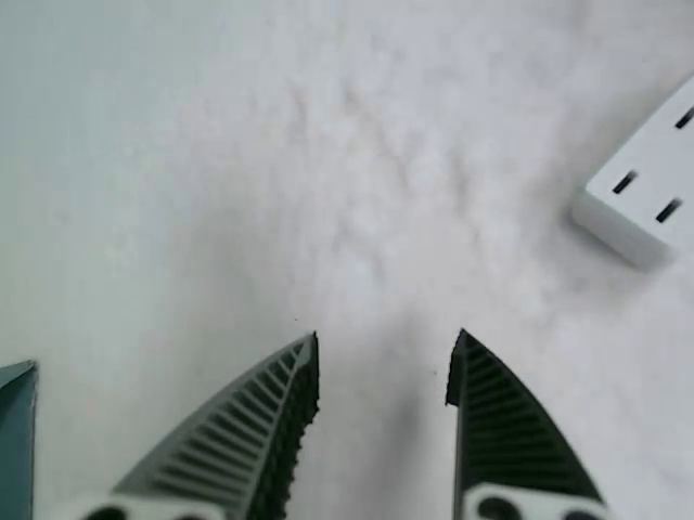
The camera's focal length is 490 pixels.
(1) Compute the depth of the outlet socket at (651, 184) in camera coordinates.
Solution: 12.4cm
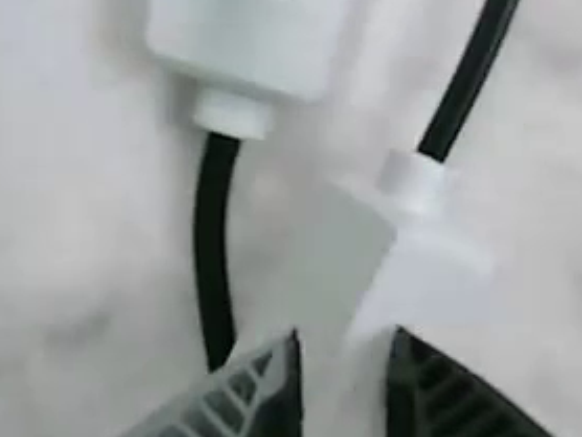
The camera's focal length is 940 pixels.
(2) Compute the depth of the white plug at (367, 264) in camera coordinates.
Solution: 13.4cm
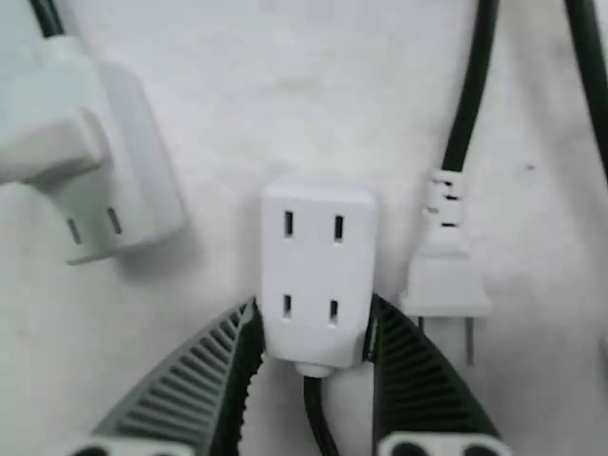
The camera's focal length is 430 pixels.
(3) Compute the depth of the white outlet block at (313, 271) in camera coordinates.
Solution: 10.0cm
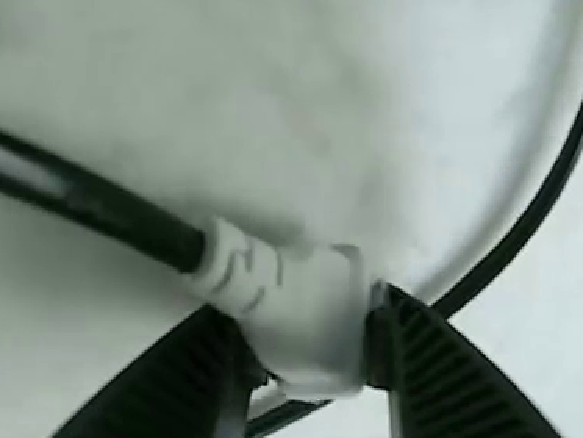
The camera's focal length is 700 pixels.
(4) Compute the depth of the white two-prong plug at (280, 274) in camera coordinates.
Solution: 11.1cm
